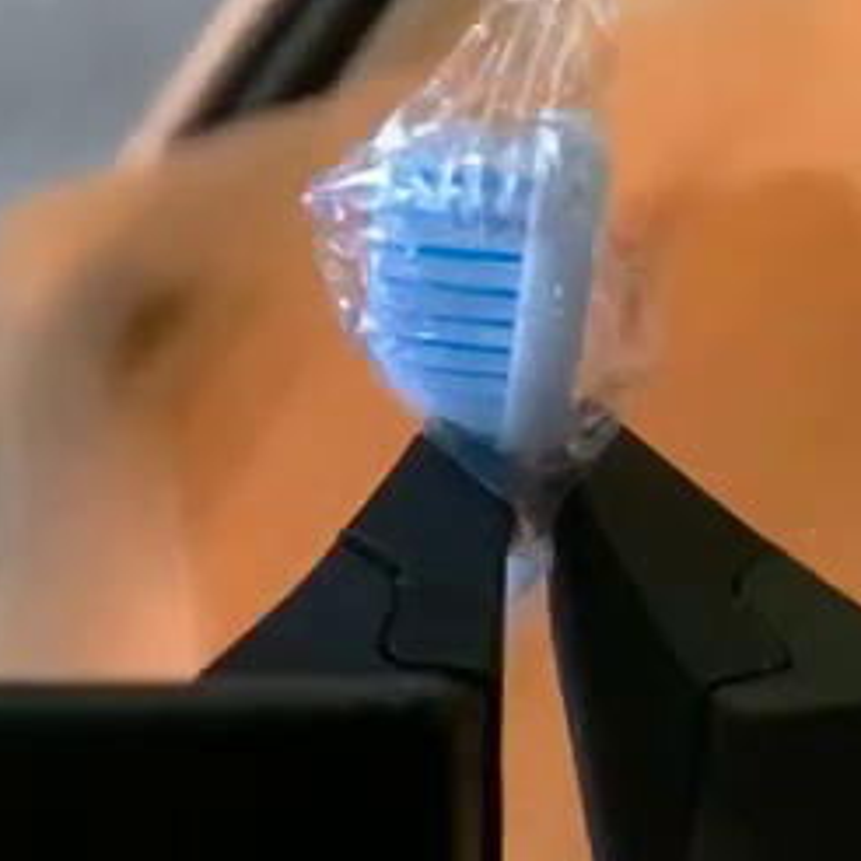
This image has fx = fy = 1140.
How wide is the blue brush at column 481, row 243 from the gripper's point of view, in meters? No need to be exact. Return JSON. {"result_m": 0.02}
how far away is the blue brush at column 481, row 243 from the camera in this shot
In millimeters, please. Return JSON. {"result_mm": 90}
